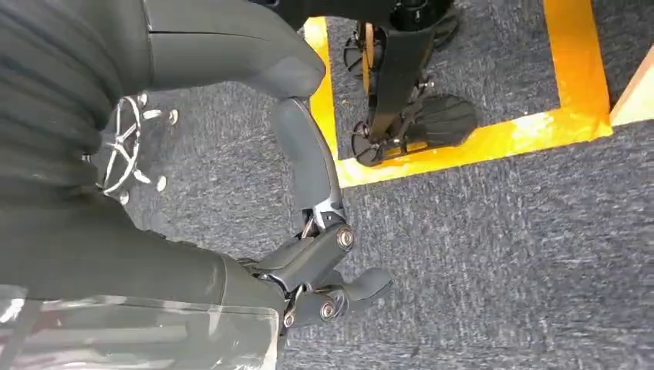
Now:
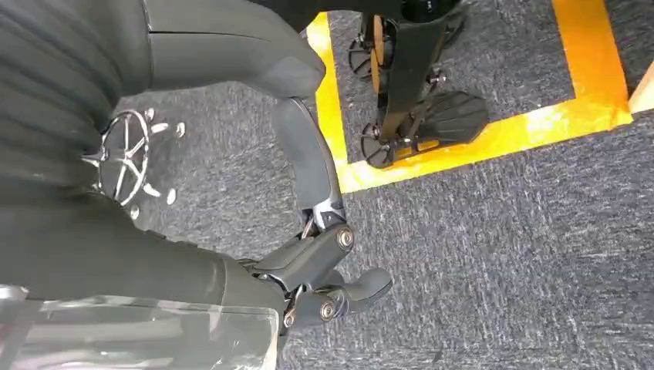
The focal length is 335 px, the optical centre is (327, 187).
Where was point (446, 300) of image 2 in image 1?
[427, 298]
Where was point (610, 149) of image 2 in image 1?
[589, 160]
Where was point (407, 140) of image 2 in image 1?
[396, 140]
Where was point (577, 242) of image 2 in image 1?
[553, 247]
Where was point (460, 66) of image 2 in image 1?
[452, 70]
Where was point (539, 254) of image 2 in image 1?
[517, 258]
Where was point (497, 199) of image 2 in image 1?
[480, 202]
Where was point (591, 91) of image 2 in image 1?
[575, 102]
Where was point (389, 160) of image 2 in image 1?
[378, 159]
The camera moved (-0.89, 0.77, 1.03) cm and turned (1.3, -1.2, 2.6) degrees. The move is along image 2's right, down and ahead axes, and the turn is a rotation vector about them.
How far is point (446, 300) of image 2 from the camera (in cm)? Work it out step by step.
Same point in image 1: (427, 298)
Lens distortion: small
Without the rotation = (427, 298) rotated by (-1.3, 1.2, -2.6) degrees = (441, 302)
Shift in x = 441 − 446 = -5 px, too small to triangulate
Depth ≈ 61.2 cm
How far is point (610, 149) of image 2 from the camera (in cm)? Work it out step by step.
Same point in image 1: (589, 160)
Lens distortion: small
Without the rotation = (589, 160) rotated by (-1.3, 1.2, -2.6) degrees = (599, 155)
Shift in x = 599 − 610 = -11 px
Pixels from centre = 599 − 327 = 272 px
Depth = (focal length × move right − pixels from centre × move ahead) ÷ shift = (335 × (-0.89) − 272 × 1.03) ÷ (-11) = (-298.15 − 280.16) ÷ (-11) = -578.31 ÷ (-11) = 52.6 cm
